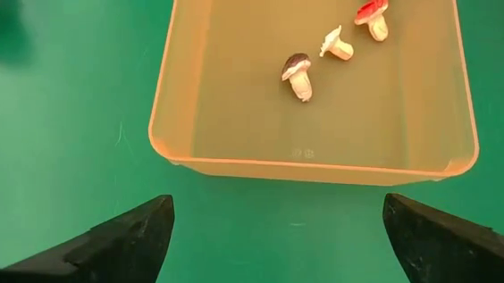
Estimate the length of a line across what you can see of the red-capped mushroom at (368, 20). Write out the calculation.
Physical size ~ 2.4 cm
Opposite edges: (355, 20), (384, 20)
Size in pixels = 384 - 355 = 29 px
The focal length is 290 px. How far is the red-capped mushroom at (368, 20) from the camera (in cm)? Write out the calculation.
Distance from the camera = focal length * physical size / size in pixels = 290 * 2.4 / 29 = 24.0 cm
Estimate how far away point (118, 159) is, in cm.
23.8
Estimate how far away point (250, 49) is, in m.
0.26
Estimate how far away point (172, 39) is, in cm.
19.1
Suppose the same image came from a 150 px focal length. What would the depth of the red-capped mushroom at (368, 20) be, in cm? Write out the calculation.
Distance from the camera = focal length * physical size / size in pixels = 150 * 2.4 / 29 = 12.4 cm
